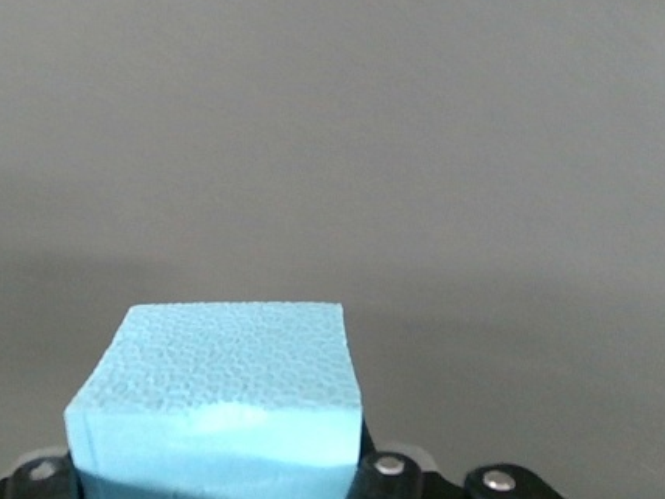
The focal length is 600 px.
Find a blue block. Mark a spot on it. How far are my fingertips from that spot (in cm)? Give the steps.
Where the fingertips would meet: pixel (234, 441), depth: about 16.4 cm
Blue block: pixel (213, 423), depth: about 11.6 cm
Ahead = object depth - fingertip depth = 11.6 - 16.4 = -4.8 cm
Right of the fingertips: about -0.1 cm
Down from the fingertips: about -2.2 cm
Straight-line distance = sqrt(ahead^2 + right^2 + down^2) = sqrt((-4.8)^2 + (-0.1)^2 + (-2.2)^2) = 5.3 cm
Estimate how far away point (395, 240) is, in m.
0.309
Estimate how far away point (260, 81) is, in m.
0.299
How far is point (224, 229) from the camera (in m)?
0.312
